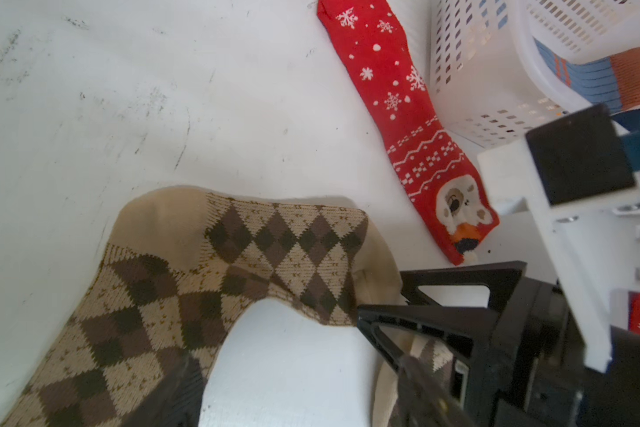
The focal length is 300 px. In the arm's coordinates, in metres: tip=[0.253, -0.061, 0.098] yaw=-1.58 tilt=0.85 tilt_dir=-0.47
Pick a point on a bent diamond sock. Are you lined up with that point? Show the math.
Bent diamond sock: at (244, 252)
Going straight down, the gripper lands at: (231, 335)
Gap right in the image ≈ 0.005 m
Gap up in the image ≈ 0.045 m
Image right, in the arm's axes = (cos(yaw), sin(yaw)) = (cos(-1.58), sin(-1.58)) = (-0.009, -1.000)
Image up, in the arm's axes = (-sin(yaw), cos(yaw)) = (1.000, -0.009)
Move = gap right × image right + gap up × image up = 0.005 × (-0.009, -1.000) + 0.045 × (1.000, -0.009) = (0.045, -0.005) m
New position = tip + move = (0.253, -0.061) + (0.045, -0.005) = (0.298, -0.066) m
Length of the move = √(0.045² + (-0.005)²) = 0.045 m
Lined up (within 0.02 m)? 0.045 ≥ 0.02, so no
